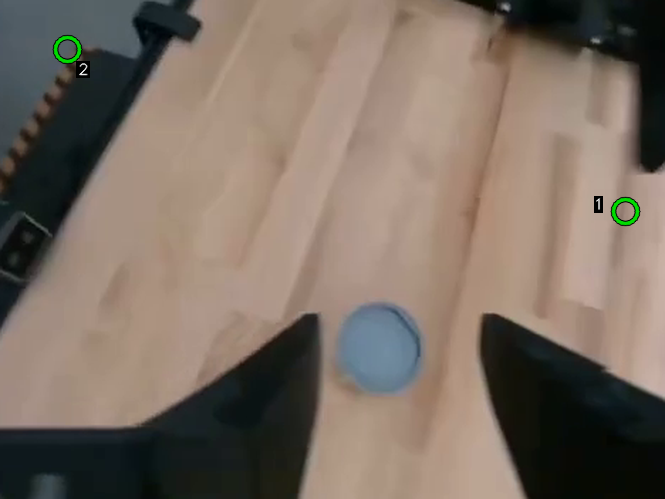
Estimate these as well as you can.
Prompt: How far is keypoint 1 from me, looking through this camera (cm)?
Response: 44.9 centimeters

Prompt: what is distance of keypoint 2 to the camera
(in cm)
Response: 138.6 centimeters

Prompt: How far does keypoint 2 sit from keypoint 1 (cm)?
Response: 152.0 centimeters

